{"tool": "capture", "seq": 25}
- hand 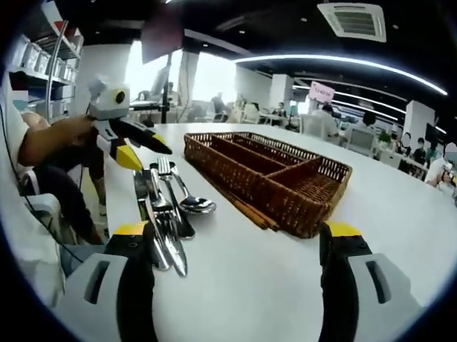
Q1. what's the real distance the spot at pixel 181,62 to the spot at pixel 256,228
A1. 442.6 cm

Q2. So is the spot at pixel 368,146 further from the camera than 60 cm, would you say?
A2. Yes

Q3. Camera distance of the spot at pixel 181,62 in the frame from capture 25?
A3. 326.5 cm

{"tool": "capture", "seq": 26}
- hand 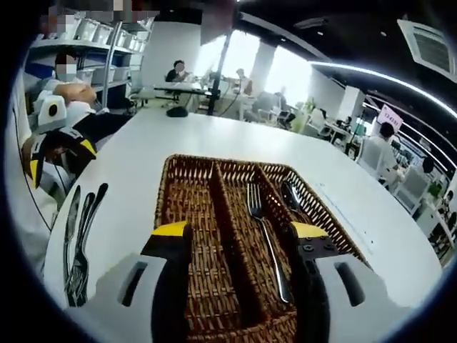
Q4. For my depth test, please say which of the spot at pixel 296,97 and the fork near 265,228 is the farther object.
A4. The spot at pixel 296,97

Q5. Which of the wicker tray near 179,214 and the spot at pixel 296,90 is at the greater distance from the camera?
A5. The spot at pixel 296,90

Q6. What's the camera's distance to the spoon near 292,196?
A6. 26.6 cm

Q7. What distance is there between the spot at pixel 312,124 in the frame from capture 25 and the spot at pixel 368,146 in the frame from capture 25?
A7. 93.7 cm

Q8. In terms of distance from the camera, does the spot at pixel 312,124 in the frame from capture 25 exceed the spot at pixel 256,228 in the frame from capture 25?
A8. Yes

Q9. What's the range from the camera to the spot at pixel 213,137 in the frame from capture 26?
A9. 48.2 cm

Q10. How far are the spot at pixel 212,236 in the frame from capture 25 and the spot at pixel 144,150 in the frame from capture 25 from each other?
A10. 32.8 cm

